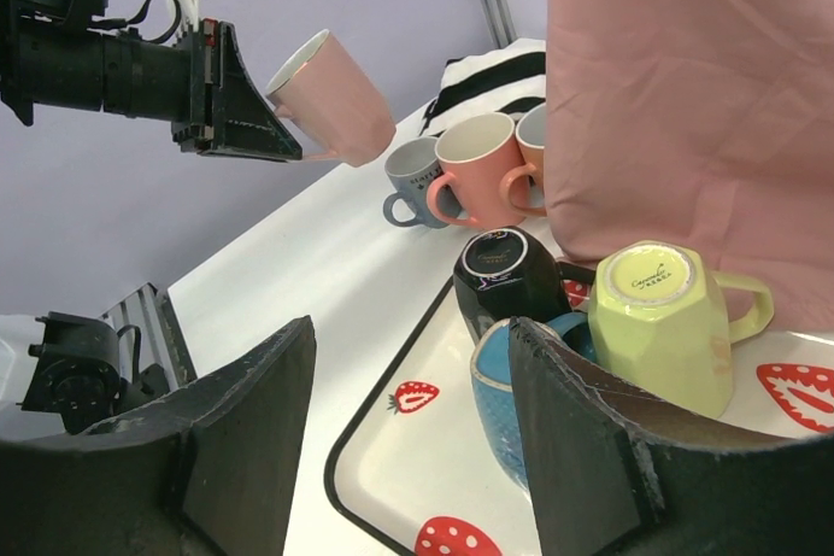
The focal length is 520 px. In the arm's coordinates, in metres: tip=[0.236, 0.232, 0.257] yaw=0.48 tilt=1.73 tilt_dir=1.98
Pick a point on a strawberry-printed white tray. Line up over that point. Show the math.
Strawberry-printed white tray: pixel (376, 460)
Spot straight below the gripper: below the picture
Gap right in the picture: about -0.127 m
Gap up in the picture: about 0.110 m
Picture right, in the arm's axes = (cos(yaw), sin(yaw)) = (cos(0.48), sin(0.48)) = (0.887, 0.462)
Picture up, in the arm's axes = (-sin(yaw), cos(yaw)) = (-0.462, 0.887)
Move = gap right * picture right + gap up * picture up = -0.127 * (0.887, 0.462) + 0.110 * (-0.462, 0.887) = (-0.163, 0.039) m
New position = tip + move = (0.236, 0.232) + (-0.163, 0.039) = (0.073, 0.271) m
Length of the move = sqrt((-0.163)^2 + 0.039^2) = 0.168 m
Lined up before the move (within 0.02 m)? 0.168 >= 0.02, so no
